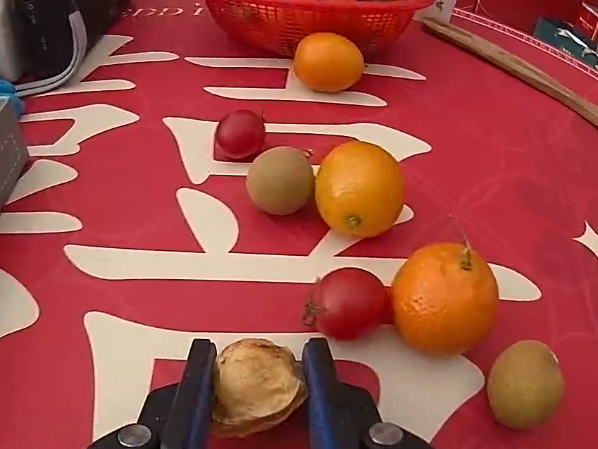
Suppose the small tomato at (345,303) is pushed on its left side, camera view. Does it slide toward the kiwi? Yes
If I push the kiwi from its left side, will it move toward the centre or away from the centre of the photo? Away from the centre
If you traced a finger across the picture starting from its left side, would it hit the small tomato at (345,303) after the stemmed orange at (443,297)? No
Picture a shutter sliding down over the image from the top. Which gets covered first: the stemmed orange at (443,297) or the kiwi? The stemmed orange
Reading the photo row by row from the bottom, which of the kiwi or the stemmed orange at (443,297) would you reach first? The kiwi
